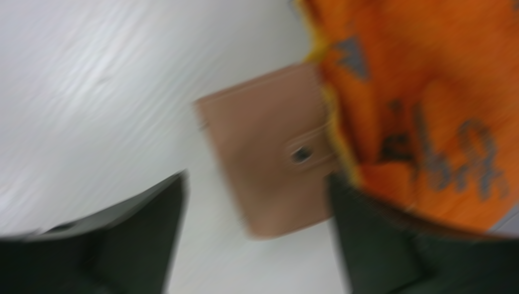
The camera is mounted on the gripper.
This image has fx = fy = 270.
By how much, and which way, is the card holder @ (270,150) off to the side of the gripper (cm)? Just about 0.9 centimeters to the right.
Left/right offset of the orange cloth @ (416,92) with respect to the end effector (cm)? My estimate is 9.6 centimeters to the right.
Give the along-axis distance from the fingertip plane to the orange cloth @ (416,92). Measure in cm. About 4.3 centimeters along the axis.
